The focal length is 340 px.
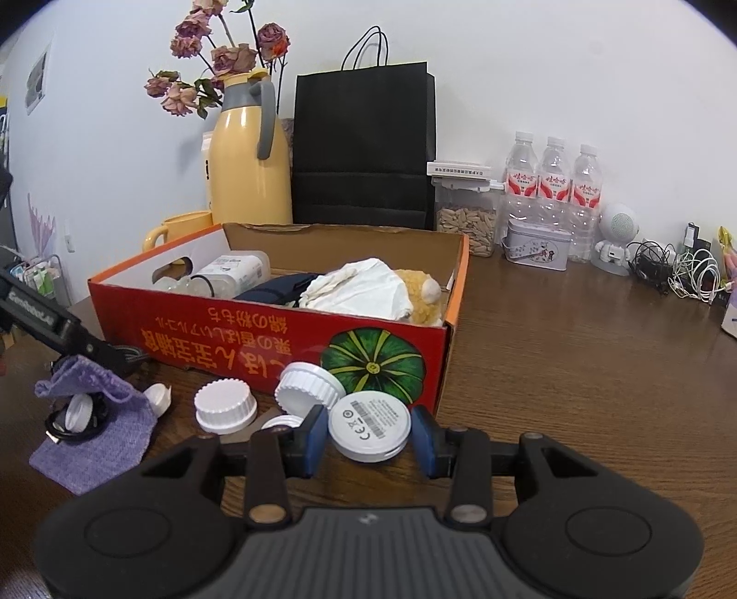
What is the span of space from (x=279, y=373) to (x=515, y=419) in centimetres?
15.5

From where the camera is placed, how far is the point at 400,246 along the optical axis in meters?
0.378

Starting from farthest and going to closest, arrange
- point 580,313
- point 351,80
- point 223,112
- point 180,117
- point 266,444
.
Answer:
point 180,117
point 351,80
point 223,112
point 580,313
point 266,444

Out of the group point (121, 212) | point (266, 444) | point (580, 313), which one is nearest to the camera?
point (266, 444)

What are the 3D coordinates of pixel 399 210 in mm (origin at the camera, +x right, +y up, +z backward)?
(50, 206, -555)

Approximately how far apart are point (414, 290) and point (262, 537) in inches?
8.61

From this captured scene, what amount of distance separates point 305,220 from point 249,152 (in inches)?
7.56

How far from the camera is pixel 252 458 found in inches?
3.05

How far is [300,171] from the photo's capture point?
0.584 meters

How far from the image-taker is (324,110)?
52.1 cm

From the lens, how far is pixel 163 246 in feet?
1.111

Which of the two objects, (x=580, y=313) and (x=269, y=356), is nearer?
(x=269, y=356)

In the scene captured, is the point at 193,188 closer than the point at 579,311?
No

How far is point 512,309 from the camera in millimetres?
356

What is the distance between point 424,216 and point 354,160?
0.159 meters

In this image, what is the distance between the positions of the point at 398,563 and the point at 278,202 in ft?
1.806

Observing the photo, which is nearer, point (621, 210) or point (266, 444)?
point (266, 444)

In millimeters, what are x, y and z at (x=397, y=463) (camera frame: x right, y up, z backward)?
(15, -72, -177)

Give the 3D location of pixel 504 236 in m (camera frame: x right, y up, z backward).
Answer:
(0.240, 0.172, -0.563)

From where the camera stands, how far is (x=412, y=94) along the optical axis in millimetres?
454

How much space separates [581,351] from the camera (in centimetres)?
27.7

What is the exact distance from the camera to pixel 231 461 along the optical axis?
8.8 cm

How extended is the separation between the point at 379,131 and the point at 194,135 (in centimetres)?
56.1
